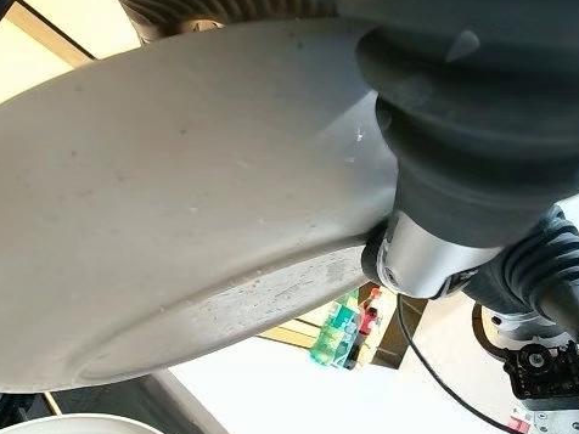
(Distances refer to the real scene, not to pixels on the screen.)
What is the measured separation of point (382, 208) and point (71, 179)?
0.237 ft

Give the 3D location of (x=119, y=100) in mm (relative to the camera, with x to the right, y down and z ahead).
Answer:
(-31, -22, 69)

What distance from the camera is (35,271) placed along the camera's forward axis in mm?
82

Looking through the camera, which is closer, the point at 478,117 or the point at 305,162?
the point at 478,117

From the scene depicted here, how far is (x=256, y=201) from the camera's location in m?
0.087

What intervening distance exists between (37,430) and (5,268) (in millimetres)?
237

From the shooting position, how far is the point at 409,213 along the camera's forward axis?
91 mm

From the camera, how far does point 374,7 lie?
0.174ft

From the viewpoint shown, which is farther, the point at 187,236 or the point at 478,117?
the point at 187,236

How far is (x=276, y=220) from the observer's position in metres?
0.091

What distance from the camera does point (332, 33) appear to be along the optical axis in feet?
0.226

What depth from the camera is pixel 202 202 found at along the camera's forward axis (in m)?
0.083

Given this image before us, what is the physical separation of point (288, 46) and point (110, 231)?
0.053 m

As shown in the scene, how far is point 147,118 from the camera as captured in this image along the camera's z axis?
0.237 feet

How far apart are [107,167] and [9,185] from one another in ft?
0.063

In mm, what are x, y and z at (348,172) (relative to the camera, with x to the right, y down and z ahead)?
(14, -10, 89)

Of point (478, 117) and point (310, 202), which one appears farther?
point (310, 202)

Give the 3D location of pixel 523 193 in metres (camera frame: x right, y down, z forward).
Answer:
(0.039, -0.004, 0.065)

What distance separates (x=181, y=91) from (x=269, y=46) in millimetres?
18

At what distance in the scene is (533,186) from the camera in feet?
0.211
